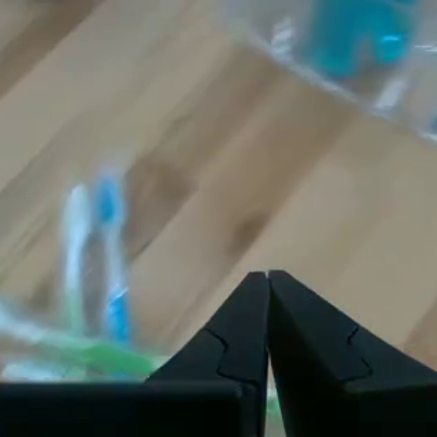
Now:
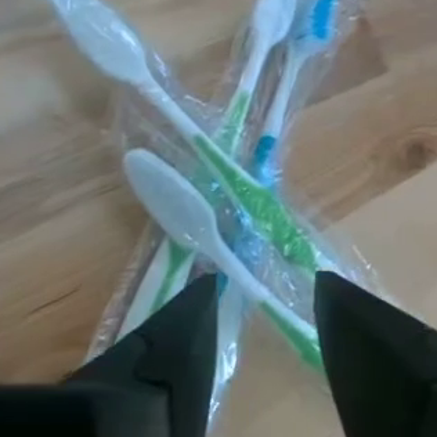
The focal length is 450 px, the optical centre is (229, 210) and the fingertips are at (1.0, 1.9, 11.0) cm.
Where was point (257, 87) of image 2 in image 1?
[84, 274]
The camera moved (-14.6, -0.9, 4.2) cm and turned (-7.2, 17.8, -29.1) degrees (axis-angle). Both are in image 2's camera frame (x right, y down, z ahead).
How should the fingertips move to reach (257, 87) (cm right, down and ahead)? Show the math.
Same point in image 1: (84, 274)
Lens distortion: small
With the camera's turn undone = (84, 274) rotated by (7.2, -17.8, 29.1) degrees = (-89, 94)
Shift in x = -89 - 257 = -346 px
Pixels from centre = -89 - 229 = -318 px
Depth = (focal length * move right - pixels from centre * move ahead) / shift = (450 * (-14.6) - (-318) * 4.2) / (-346) = (-6570 - (-1335.6)) / (-346) = -5234.4 / (-346) = 15.1 cm
Right of the camera = (x - centre x) * depth / focal length = (257 - 229) * 15.1 / 450 = 0.9 cm
Down from the camera = (y - centre y) * depth / focal length = (87 - 210) * 15.1 / 450 = -4.1 cm
From the fingertips = (right, down, depth) - fingertips = (0.9, -4.1, 15.1) - (1.0, 1.9, 11.0) = (-0.1, -6.0, 4.1) cm
Between the fingers? no
